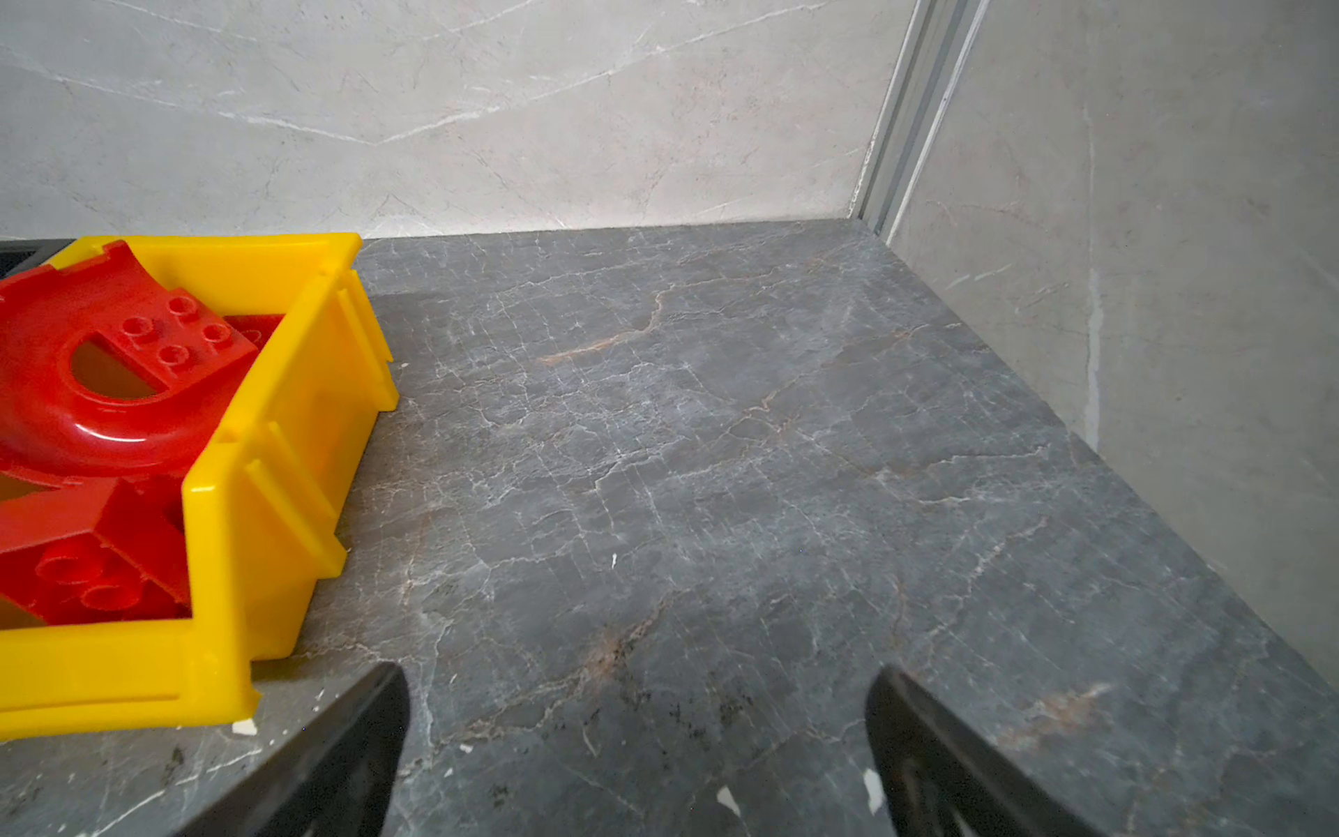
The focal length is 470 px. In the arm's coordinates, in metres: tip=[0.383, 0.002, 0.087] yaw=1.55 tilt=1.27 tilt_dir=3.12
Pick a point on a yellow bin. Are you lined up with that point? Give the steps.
Yellow bin: at (118, 675)
Going straight down, the gripper lands at: (628, 777)
Error right in the image ~ -0.145 m
Error up in the image ~ 0.015 m
Image right, in the arm's axes = (cos(yaw), sin(yaw)) = (cos(1.55), sin(1.55)) = (0.021, 1.000)
Image up, in the arm's axes = (-sin(yaw), cos(yaw)) = (-1.000, 0.021)
Move = error right * image right + error up * image up = -0.145 * (0.021, 1.000) + 0.015 * (-1.000, 0.021) = (-0.018, -0.145) m
Goal = tip + move = (0.383, 0.002) + (-0.018, -0.145) = (0.365, -0.143) m
Length of the move = sqrt((-0.018)**2 + (-0.145)**2) = 0.146 m
Lined up (within 0.02 m)? 0.146 >= 0.02, so no
